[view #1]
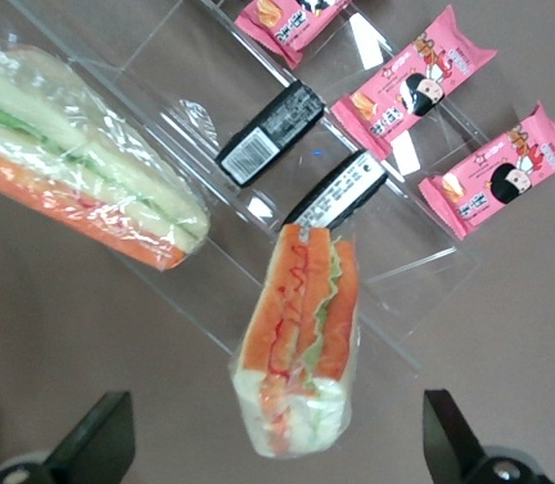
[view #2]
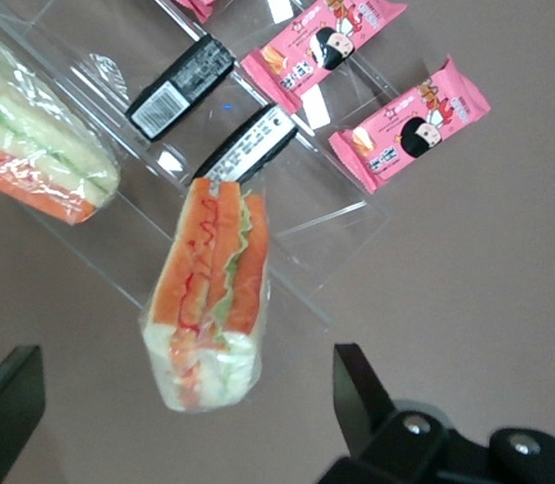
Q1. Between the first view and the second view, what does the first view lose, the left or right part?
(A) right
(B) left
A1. A

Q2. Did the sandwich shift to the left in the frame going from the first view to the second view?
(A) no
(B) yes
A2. B

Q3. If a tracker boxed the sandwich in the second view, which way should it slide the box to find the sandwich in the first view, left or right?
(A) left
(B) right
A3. B

